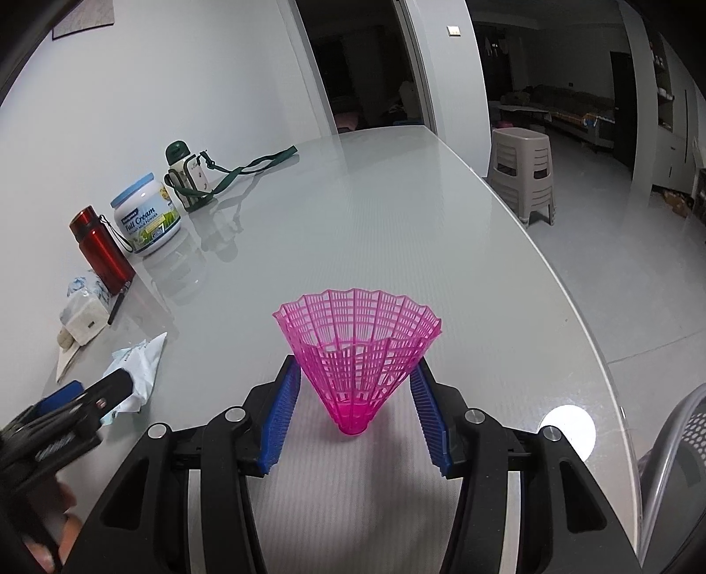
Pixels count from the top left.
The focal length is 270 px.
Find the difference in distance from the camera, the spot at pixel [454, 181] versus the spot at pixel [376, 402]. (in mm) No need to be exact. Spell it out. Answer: Two hundred twenty-one millimetres.
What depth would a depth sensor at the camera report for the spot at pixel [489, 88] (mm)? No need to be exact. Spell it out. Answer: Four thousand two hundred thirty-five millimetres.
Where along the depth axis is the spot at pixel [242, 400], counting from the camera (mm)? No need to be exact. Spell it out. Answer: One hundred sixty-seven millimetres.
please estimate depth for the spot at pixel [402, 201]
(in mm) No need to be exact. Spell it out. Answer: Three hundred fifteen millimetres.
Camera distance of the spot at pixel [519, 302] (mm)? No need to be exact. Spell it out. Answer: One hundred sixty-nine millimetres.
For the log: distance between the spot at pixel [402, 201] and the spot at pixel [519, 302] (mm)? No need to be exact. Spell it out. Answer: Two hundred millimetres.
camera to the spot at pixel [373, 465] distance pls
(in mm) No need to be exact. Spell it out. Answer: One hundred twenty millimetres.
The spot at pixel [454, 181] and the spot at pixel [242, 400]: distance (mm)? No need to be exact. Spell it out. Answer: Three hundred fifty-nine millimetres.
